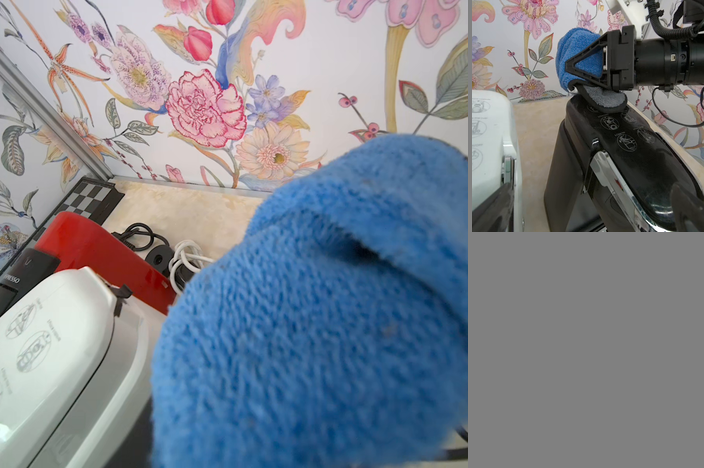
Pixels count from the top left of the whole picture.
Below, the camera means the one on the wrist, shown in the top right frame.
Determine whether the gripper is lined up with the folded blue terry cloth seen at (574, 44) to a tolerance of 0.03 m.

no

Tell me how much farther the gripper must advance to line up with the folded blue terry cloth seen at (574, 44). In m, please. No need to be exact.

0.17 m

